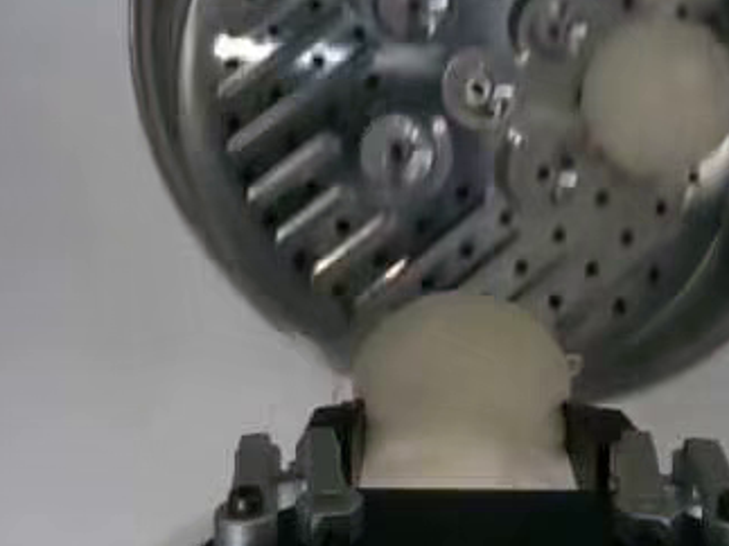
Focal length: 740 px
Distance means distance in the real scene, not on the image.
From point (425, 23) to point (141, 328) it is 26.1 centimeters.
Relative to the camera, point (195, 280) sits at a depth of 48.5 centimeters.
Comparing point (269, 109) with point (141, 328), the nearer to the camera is point (269, 109).
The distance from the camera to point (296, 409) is 48.0 centimeters.
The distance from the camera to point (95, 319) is 47.8 centimeters.
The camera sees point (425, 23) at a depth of 35.6 centimeters.
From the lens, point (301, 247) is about 34.0 centimeters away.
